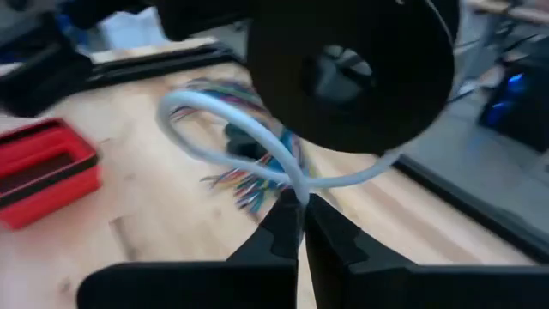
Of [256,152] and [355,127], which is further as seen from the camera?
[256,152]

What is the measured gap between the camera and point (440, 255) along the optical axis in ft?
1.011

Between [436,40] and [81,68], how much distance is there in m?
0.116

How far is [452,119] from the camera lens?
6.838 feet

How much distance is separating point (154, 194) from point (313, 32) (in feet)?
1.014

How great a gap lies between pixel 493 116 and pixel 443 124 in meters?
0.345

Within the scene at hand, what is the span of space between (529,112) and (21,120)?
2.506m

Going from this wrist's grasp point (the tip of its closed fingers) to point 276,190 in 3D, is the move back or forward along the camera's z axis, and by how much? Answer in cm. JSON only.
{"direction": "forward", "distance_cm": 24.2}

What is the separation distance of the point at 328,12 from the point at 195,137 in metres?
0.375

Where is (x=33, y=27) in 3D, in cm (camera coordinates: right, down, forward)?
(-7.5, -4.0, 8.5)

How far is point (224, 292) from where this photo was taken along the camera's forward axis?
35 millimetres

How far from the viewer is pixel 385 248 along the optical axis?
0.064 meters

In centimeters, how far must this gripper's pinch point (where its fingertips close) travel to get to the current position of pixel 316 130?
2.9

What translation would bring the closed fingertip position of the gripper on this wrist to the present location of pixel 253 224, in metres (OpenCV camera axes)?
(-0.037, 0.060, 0.209)

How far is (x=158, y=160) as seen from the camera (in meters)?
0.386

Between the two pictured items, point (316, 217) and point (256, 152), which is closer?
point (316, 217)

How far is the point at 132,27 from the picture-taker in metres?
1.647

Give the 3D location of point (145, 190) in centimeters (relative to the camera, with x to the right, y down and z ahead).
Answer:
(-16.3, 4.3, 34.4)

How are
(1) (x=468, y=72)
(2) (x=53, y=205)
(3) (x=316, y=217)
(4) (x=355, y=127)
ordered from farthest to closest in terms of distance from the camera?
(1) (x=468, y=72)
(2) (x=53, y=205)
(4) (x=355, y=127)
(3) (x=316, y=217)

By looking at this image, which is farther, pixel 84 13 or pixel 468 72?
pixel 468 72

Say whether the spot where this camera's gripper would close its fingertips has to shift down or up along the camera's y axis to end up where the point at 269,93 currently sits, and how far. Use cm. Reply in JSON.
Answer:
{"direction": "up", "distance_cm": 4.3}

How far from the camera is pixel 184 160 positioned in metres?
0.391

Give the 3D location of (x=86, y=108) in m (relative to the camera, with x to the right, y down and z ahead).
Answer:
(-0.324, -0.081, 0.469)

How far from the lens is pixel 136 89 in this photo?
0.531 meters

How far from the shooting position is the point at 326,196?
361 millimetres

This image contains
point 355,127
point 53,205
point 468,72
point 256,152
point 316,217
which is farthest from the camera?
point 468,72

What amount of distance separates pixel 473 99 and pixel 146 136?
277.7cm
